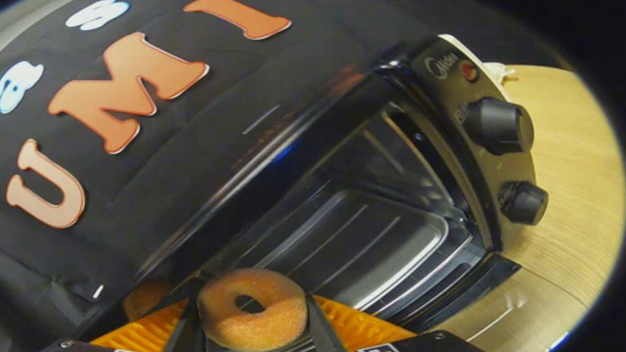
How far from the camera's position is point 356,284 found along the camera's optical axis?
16.2 cm

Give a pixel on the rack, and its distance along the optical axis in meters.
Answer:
[362,245], 0.191 meters

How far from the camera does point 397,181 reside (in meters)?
0.178

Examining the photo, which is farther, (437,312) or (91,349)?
(437,312)

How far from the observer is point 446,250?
14.7 centimetres

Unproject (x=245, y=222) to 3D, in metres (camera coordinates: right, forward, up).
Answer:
(-0.026, 0.098, -0.021)

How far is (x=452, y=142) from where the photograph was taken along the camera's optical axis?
112 mm

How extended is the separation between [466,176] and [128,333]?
176mm

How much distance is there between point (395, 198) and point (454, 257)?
0.071 m

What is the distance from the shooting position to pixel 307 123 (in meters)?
0.098

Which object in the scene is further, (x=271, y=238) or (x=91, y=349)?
(x=271, y=238)

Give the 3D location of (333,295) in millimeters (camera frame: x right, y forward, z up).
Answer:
(19, 166, -94)

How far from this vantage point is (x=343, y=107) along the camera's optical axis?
10.1 cm

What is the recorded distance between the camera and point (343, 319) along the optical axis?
4.04 inches

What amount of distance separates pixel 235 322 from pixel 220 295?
0.060ft

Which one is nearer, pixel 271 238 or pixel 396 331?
pixel 396 331

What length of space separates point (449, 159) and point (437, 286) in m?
0.097

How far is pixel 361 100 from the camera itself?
10.3cm
